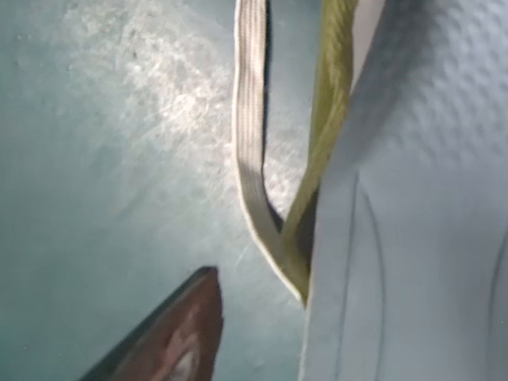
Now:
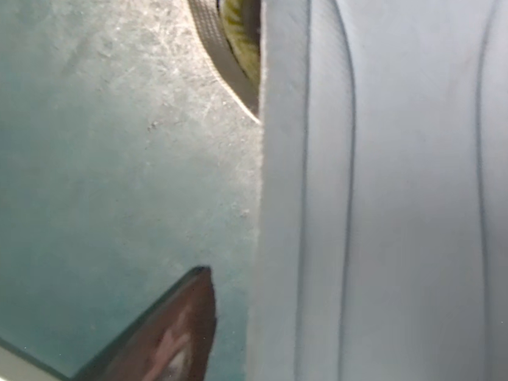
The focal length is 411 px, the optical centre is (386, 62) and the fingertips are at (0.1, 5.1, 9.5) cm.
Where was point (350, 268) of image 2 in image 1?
out of view
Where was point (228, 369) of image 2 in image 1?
out of view
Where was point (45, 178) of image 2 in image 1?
[81, 312]
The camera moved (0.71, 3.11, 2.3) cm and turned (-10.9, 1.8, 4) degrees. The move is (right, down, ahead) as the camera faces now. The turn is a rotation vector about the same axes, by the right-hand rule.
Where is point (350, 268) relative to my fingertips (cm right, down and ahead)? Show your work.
In image 1: out of view, so can't triangulate
Depth by eye: about 7.9 cm
Right of the camera: about -0.7 cm
Down from the camera: about 3.7 cm
From the fingertips = (right, down, depth) - fingertips = (-0.7, 3.7, 7.9) - (0.1, 5.1, 9.5) = (-0.8, -1.4, -1.6) cm
Between the fingers? no
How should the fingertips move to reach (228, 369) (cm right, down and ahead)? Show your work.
In image 1: out of view, so can't triangulate
Depth by eye: about 19.7 cm
Right of the camera: about -7.6 cm
Down from the camera: about 13.8 cm
From the fingertips = (right, down, depth) - fingertips = (-7.6, 13.8, 19.7) - (0.1, 5.1, 9.5) = (-7.7, 8.7, 10.2) cm
Between the fingers? no
